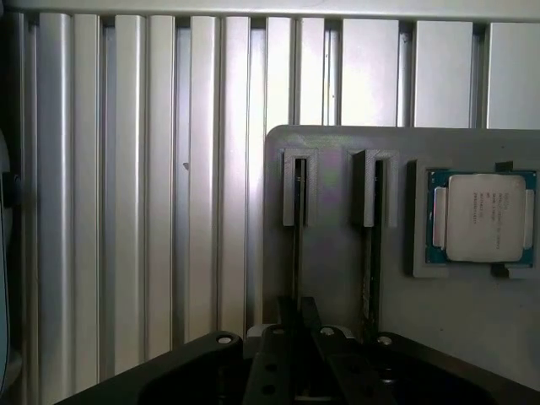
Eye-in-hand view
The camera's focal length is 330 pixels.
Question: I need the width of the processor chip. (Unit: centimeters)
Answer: Probably around 3.9 centimetres.

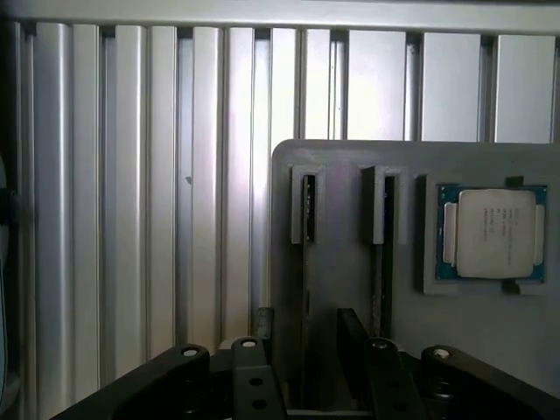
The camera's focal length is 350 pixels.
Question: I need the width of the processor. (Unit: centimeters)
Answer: Probably around 5.1 centimetres.

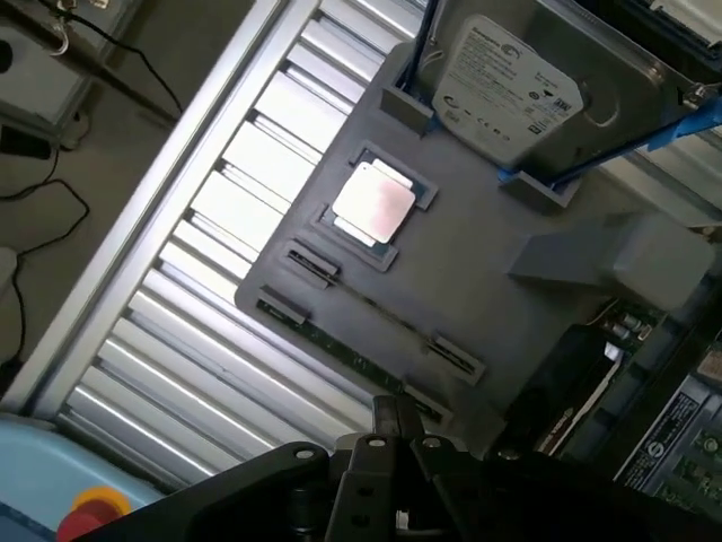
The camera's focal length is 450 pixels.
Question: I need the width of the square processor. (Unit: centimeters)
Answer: Probably around 4.2 centimetres.

